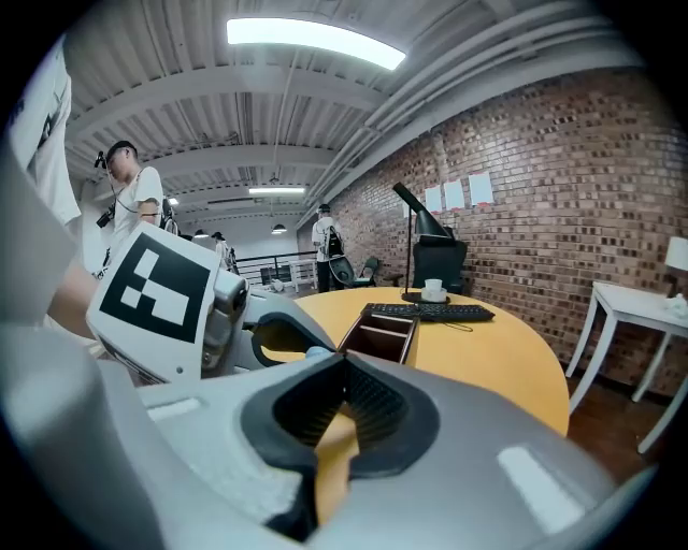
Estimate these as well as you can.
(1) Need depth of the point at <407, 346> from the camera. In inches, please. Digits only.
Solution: 8.1
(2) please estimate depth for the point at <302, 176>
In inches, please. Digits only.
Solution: 144.4
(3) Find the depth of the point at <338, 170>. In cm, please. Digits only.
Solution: 289.7
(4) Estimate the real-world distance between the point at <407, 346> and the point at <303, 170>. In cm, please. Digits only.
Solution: 413.6
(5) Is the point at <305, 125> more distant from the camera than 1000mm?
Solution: yep
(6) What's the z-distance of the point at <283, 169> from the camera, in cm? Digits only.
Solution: 314.5
